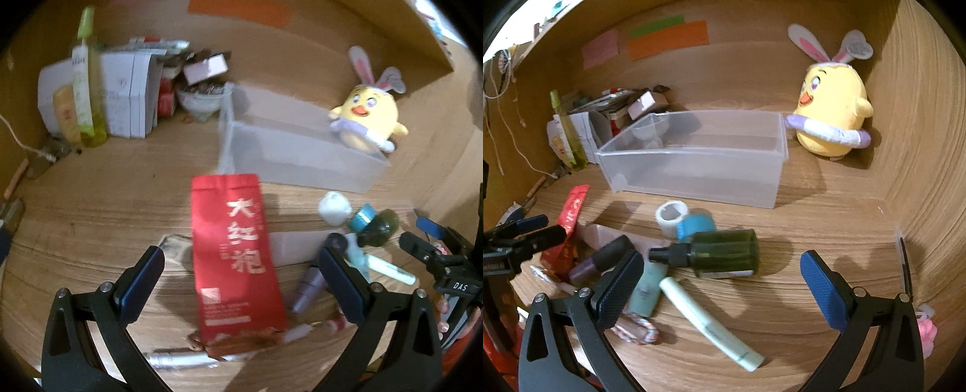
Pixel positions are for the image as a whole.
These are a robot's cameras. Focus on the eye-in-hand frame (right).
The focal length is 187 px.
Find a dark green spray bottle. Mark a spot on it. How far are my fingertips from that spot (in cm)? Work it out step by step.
Where the fingertips would meet: at (723, 251), depth ≈ 12.9 cm
Dark green spray bottle: at (719, 253), depth ≈ 13.9 cm
Ahead = object depth − fingertip depth = 13.9 − 12.9 = 1.0 cm
Right of the fingertips ≈ -0.3 cm
Down from the fingertips ≈ 0.4 cm
Distance = √(ahead² + right² + down²) = √(1.0² + (-0.3)² + 0.4²) = 1.1 cm
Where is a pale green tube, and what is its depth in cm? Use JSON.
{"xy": [710, 322], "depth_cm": 11.8}
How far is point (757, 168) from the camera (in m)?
0.184
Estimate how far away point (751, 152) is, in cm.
17.3
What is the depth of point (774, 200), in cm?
23.2
